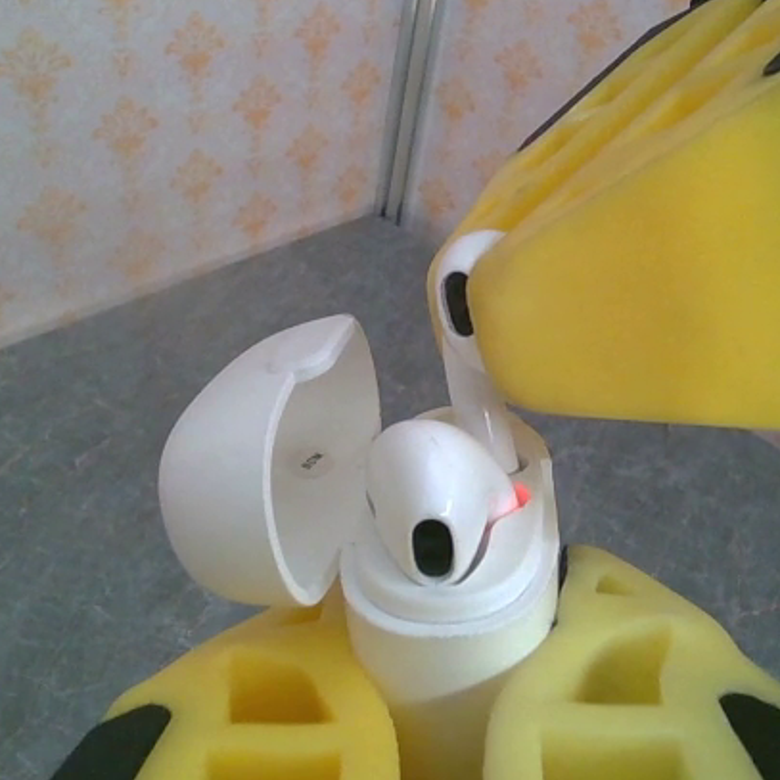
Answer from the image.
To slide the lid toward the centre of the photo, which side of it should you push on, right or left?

Left

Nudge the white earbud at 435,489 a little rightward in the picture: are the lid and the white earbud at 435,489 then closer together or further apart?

Further apart

